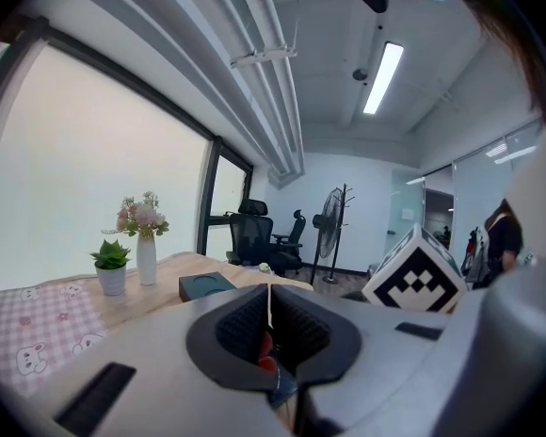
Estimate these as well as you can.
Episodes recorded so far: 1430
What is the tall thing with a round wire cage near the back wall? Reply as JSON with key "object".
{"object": "fan"}
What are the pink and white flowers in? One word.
Vase
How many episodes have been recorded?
1430 episodes
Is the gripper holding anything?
No, the gripper doesn't appear to be holding anything.
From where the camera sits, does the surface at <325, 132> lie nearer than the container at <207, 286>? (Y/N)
N
